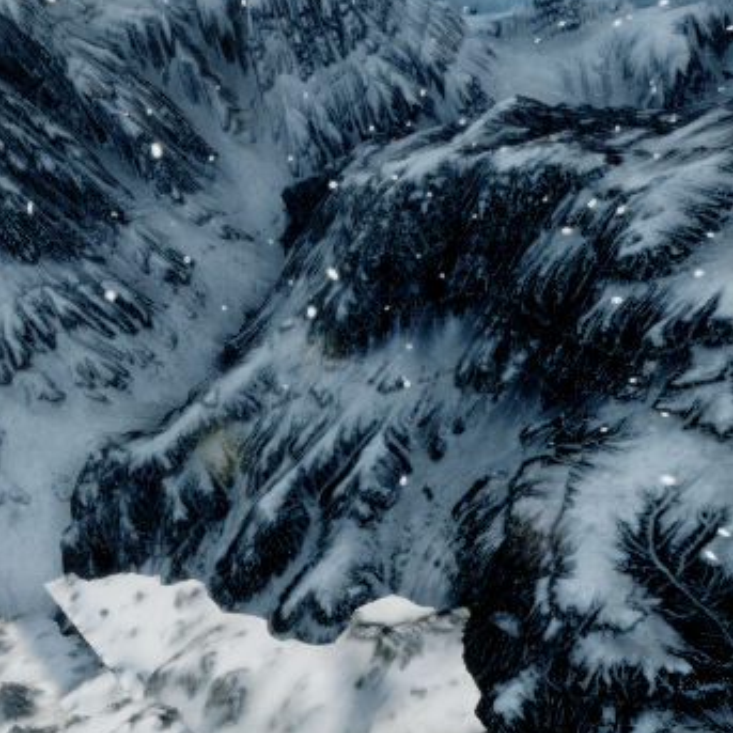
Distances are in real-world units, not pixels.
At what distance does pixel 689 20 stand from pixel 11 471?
17.1 m

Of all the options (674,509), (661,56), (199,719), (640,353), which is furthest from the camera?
(661,56)

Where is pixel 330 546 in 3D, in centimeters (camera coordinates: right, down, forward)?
(-46, 233, 850)

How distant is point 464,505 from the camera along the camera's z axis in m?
7.61

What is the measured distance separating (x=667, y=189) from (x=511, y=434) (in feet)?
10.3

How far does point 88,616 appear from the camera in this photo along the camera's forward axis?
33.7 feet

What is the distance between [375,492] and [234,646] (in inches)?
103

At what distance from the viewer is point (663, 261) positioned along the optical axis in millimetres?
7308

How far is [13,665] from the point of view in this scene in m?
10.2

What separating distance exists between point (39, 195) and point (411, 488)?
1106cm

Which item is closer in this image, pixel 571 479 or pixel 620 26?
pixel 571 479

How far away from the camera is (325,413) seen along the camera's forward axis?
10.3 metres

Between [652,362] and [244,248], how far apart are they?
37.3 ft

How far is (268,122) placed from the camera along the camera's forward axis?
17.7m

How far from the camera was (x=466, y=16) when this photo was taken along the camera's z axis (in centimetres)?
2321

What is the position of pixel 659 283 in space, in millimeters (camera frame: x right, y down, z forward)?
(2967, -776, 7220)

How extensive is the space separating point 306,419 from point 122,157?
9.11 meters

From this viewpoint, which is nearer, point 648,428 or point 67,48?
point 648,428

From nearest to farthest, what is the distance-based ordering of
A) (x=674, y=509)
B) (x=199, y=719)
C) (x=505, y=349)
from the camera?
(x=674, y=509) < (x=199, y=719) < (x=505, y=349)

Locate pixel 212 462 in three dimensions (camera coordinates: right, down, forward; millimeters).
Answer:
(-2527, 1637, 11094)

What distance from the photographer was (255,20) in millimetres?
17456

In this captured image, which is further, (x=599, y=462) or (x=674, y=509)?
(x=599, y=462)

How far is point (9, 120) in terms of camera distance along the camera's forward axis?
15.2 m
